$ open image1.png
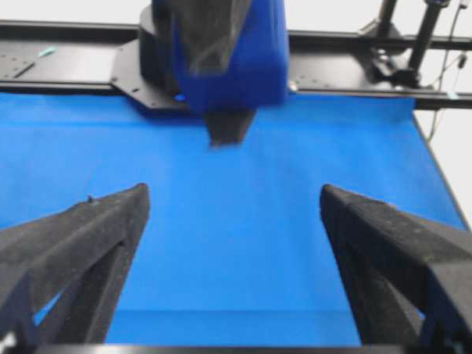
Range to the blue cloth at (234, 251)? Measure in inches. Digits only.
19.8

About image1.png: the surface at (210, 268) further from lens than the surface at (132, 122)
no

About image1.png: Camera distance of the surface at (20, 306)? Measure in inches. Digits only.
3.5

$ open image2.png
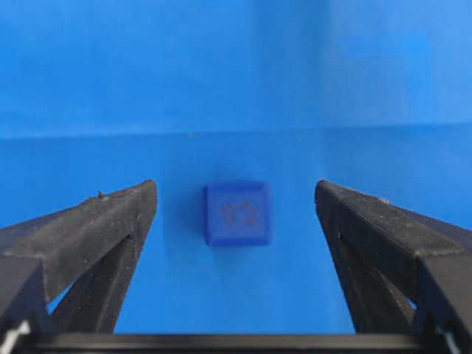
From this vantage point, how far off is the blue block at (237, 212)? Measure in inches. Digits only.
11.1

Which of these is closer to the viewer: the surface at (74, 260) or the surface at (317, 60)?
surface at (74, 260)

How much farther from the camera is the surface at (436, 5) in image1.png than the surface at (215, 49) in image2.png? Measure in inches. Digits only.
14.2

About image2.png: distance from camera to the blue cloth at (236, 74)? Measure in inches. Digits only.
12.9

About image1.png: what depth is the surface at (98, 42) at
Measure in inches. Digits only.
30.1

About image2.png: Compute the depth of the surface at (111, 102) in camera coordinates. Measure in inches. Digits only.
12.7

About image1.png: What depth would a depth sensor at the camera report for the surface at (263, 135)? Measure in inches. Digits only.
24.9

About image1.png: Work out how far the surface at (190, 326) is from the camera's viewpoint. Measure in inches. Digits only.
17.4

